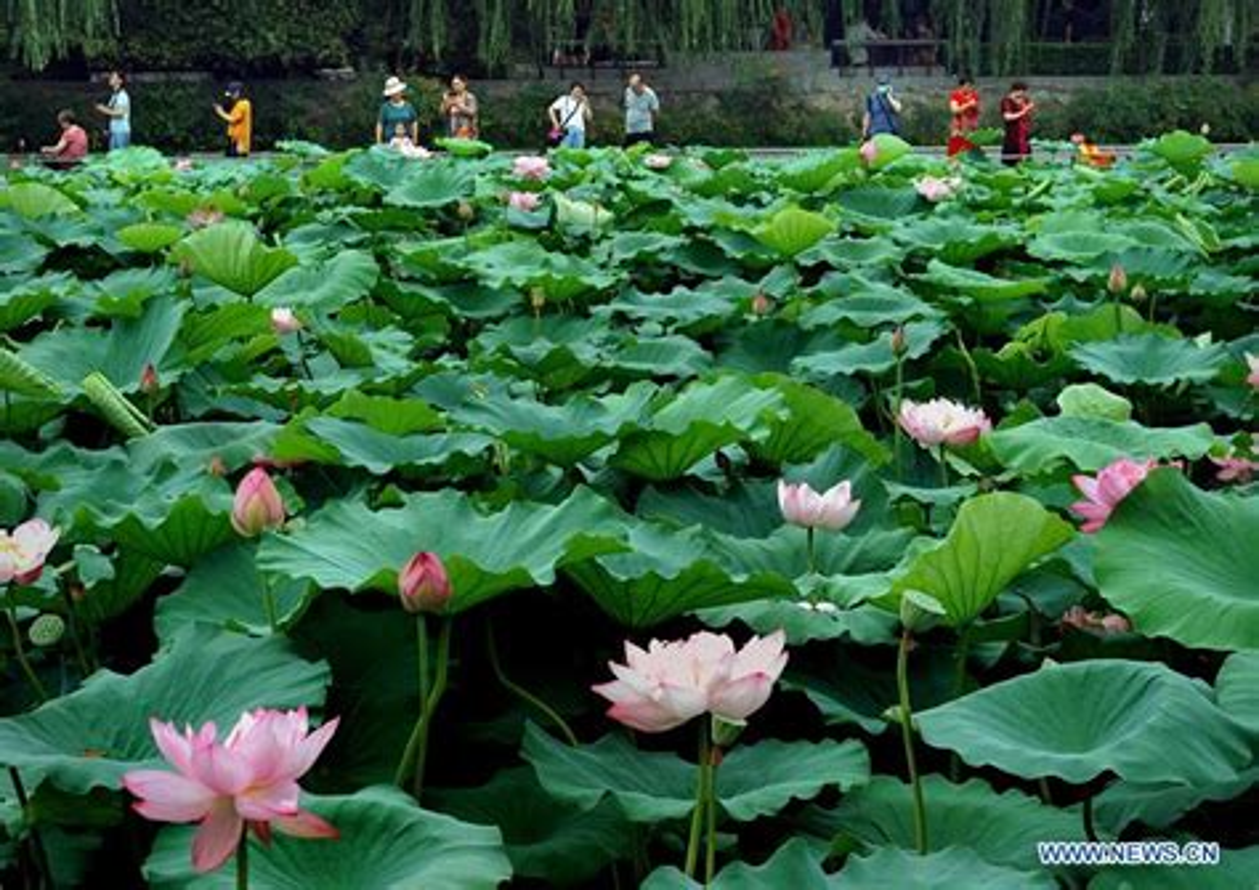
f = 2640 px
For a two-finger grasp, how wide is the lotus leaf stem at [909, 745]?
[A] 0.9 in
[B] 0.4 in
B
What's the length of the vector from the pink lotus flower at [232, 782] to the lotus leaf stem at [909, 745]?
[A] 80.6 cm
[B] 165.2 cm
A
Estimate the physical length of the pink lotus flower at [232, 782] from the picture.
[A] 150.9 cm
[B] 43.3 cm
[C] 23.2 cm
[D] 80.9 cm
C
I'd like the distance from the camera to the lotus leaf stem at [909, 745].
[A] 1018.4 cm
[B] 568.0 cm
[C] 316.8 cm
C
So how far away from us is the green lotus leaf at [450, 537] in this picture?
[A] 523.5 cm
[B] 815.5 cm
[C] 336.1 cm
C
